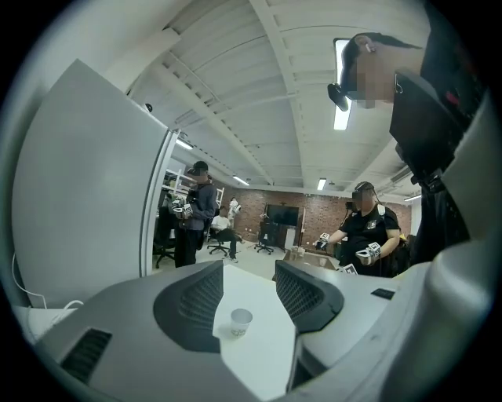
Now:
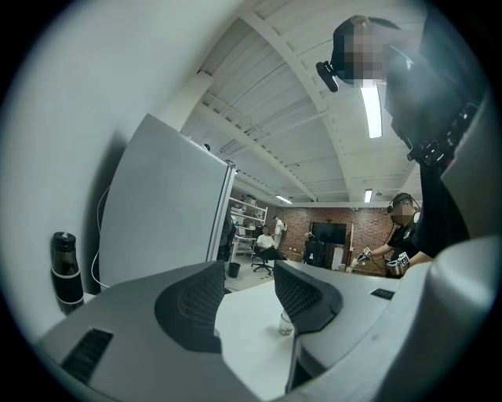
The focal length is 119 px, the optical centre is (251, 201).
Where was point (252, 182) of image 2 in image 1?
[209, 160]
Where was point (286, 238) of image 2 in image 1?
[242, 219]
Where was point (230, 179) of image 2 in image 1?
[170, 146]
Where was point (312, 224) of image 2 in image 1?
[267, 206]
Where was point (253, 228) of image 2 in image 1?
hidden
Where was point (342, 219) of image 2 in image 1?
[295, 203]
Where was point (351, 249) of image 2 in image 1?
[302, 230]
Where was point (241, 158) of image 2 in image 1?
[198, 131]
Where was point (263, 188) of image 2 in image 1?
[220, 167]
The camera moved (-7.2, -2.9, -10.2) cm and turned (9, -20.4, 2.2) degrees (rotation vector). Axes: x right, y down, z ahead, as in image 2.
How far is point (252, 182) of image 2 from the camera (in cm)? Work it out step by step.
Same point in image 1: (209, 160)
Lens distortion: small
Without the rotation = (209, 160) rotated by (-9, 20.4, -2.2) degrees = (253, 183)
Parallax in x = 253 - 252 = 1 px, too small to triangulate
Depth ~ 467.3 cm
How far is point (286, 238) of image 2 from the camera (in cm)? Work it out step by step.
Same point in image 1: (242, 219)
Lens distortion: small
Without the rotation = (242, 219) rotated by (-9, 20.4, -2.2) degrees = (287, 240)
Parallax in y = 240 - 238 = 2 px, too small to triangulate
Depth ~ 533.1 cm
